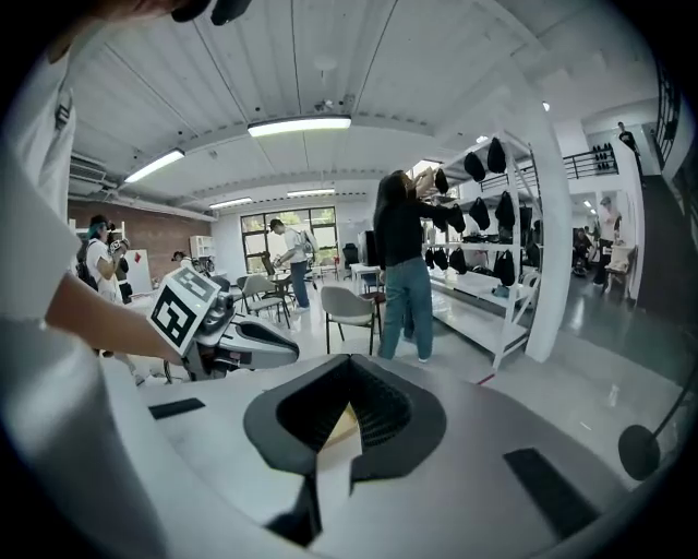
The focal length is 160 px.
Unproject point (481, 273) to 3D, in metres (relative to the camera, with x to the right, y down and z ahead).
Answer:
(1.824, -0.008, 1.904)

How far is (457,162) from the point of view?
4.239 feet

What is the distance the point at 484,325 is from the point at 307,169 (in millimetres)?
4471

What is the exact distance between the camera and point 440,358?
137.3cm

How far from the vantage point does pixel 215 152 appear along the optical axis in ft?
6.689

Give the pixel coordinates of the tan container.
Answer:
(344, 427)

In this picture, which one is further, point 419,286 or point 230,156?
point 230,156

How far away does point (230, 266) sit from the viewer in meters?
5.267

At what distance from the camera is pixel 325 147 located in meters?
2.686

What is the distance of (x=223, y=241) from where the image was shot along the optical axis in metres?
5.043

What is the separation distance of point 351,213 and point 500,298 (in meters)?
4.844

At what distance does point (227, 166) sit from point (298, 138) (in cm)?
172.0

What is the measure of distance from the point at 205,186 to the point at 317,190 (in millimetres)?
3020

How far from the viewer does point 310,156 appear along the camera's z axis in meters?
2.955

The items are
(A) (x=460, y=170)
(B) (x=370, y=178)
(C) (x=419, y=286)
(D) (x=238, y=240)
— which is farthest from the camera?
(D) (x=238, y=240)

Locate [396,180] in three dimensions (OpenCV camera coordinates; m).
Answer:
(0.366, -0.711, 1.134)

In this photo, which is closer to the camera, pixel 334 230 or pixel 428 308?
pixel 428 308

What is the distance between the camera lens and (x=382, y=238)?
1.256 m
